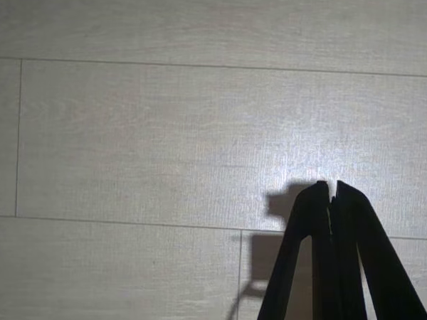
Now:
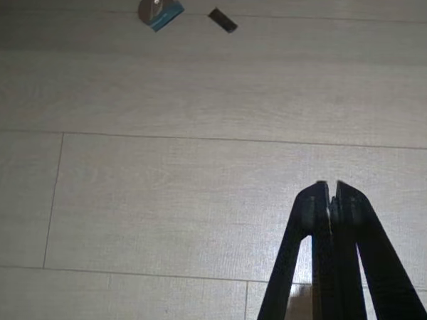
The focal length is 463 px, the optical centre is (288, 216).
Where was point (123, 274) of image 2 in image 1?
[104, 223]
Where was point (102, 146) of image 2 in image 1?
[69, 74]
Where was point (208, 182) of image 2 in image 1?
[193, 117]
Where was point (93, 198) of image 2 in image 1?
[64, 137]
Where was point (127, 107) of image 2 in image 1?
[94, 27]
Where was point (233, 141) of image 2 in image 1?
[221, 68]
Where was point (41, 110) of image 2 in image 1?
out of view
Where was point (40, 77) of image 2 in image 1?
out of view
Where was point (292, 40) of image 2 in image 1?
out of view
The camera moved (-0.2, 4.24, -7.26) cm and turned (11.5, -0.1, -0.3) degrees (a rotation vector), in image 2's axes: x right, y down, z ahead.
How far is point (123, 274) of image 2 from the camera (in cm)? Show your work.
Match in image 1: (104, 223)
Lens distortion: small
Without the rotation = (104, 223) rotated by (-11.5, 0.1, 0.3) degrees = (100, 316)
Shift in y = 316 − 274 = 42 px
Pixels from centre = 316 − 216 = 100 px
Depth = (focal length × move down − pixels from centre × move ahead) ÷ shift = (463 × 4.24 − 100 × (-7.26)) ÷ 42 = (1963.12 − (-726)) ÷ 42 = 2689.12 ÷ 42 = 64.0 cm
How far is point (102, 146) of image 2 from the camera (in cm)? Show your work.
Match in image 1: (69, 74)
Lens distortion: small
Without the rotation = (69, 74) rotated by (-11.5, 0.1, 0.3) degrees = (79, 170)
Shift in y = 170 − 146 = 24 px
Pixels from centre = 170 − 216 = -46 px
Depth = (focal length × move down − pixels from centre × move ahead) ÷ shift = (463 × 4.24 − (-46) × (-7.26)) ÷ 24 = (1963.12 − 333.96) ÷ 24 = 1629.16 ÷ 24 = 67.9 cm
